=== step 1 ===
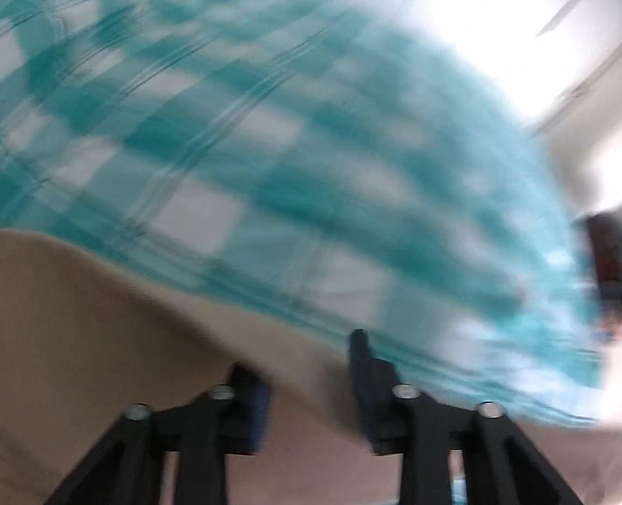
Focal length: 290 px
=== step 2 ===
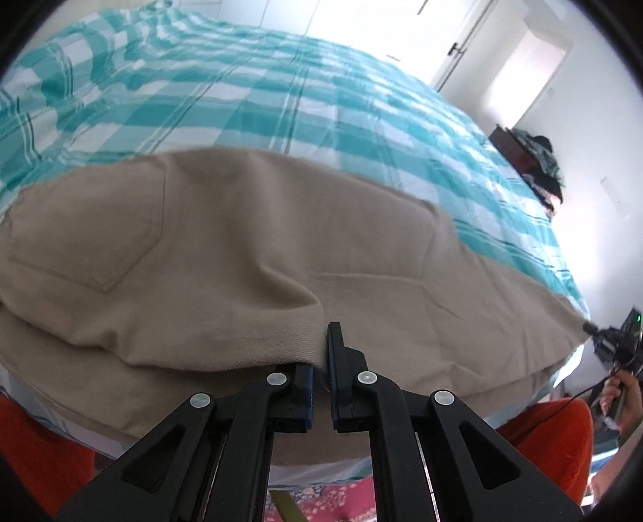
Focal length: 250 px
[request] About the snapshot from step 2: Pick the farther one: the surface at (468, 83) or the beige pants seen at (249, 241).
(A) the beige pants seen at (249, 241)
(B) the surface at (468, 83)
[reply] B
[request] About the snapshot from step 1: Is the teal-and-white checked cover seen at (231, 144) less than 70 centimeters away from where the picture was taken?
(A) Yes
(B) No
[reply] A
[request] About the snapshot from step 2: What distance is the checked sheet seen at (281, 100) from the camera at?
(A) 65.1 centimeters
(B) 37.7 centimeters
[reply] B
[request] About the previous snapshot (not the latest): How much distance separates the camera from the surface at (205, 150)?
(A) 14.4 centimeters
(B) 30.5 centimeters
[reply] B
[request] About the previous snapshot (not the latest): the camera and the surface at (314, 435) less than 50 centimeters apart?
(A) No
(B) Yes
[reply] B
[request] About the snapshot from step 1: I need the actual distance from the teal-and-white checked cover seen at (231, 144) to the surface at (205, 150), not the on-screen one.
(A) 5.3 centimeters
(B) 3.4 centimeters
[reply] B
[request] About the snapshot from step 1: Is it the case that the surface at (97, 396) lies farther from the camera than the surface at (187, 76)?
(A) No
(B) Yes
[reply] A
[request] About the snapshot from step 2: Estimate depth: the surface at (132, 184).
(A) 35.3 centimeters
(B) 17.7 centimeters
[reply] B
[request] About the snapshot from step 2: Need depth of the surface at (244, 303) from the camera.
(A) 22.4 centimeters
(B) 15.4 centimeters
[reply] B
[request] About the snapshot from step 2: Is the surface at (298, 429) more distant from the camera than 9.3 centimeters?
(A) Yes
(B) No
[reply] B
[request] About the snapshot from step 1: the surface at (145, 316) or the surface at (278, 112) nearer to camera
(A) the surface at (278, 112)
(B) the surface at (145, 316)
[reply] B
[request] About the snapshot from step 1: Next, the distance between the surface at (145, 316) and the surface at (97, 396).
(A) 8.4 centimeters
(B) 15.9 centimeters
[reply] A
